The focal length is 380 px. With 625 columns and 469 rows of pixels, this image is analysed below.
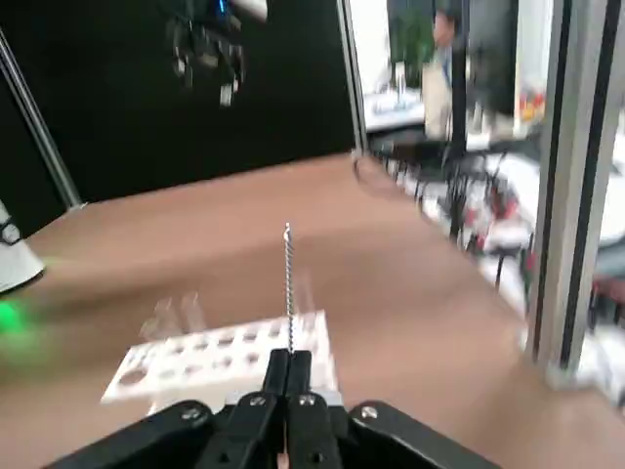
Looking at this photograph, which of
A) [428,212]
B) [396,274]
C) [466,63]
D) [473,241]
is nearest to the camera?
[396,274]

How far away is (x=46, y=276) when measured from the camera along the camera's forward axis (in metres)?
0.886

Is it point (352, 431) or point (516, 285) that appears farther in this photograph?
point (516, 285)

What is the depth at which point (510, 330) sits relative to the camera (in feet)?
1.523

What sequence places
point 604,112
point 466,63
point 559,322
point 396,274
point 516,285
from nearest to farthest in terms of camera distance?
point 604,112, point 559,322, point 516,285, point 396,274, point 466,63

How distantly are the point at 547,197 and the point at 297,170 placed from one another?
1088mm

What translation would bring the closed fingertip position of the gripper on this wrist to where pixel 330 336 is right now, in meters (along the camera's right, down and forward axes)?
(0.031, 0.082, 0.359)

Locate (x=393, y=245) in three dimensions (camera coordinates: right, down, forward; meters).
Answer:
(0.150, 0.018, 0.717)

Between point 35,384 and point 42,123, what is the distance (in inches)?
46.25

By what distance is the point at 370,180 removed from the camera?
1103mm

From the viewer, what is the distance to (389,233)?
76.8 cm

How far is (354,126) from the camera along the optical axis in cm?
143.9

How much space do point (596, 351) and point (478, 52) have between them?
99.3 cm

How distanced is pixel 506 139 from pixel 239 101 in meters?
0.922

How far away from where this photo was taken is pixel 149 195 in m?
1.406

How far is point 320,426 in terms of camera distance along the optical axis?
9.4cm

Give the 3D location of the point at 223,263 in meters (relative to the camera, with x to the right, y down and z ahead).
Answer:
(-0.186, 0.056, 0.777)

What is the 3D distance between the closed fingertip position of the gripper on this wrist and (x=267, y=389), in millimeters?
37

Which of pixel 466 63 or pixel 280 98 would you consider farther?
pixel 280 98

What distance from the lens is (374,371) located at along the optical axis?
44.6 centimetres

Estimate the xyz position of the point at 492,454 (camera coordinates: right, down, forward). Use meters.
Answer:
(0.159, 0.195, 0.334)

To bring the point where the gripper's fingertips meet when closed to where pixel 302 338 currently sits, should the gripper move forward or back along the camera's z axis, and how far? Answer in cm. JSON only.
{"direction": "forward", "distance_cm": 18.6}

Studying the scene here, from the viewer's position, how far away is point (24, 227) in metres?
1.216

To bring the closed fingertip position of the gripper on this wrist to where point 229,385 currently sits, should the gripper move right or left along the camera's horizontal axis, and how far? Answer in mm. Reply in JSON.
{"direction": "left", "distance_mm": 64}

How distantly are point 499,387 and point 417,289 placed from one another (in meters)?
0.201

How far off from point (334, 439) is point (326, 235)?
28.73 inches

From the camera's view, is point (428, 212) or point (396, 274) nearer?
point (396, 274)
